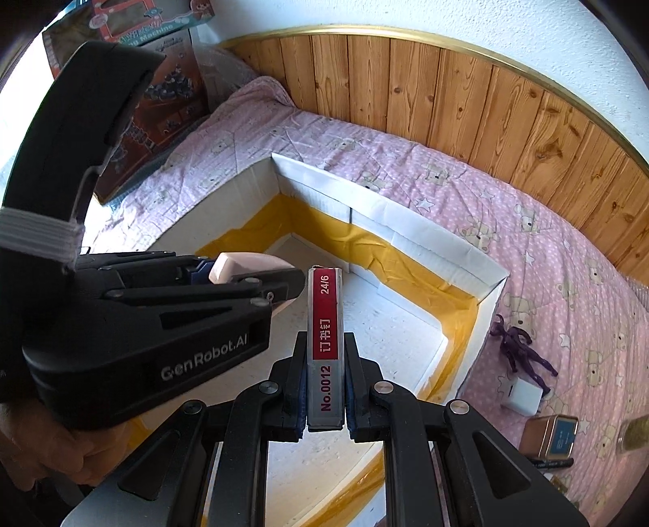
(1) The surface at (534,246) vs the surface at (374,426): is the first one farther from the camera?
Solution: Yes.
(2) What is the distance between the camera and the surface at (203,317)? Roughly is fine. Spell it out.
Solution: Seven centimetres.
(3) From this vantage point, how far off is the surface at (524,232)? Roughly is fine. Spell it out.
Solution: Thirty centimetres.
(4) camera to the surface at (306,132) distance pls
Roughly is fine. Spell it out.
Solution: Forty-six centimetres.
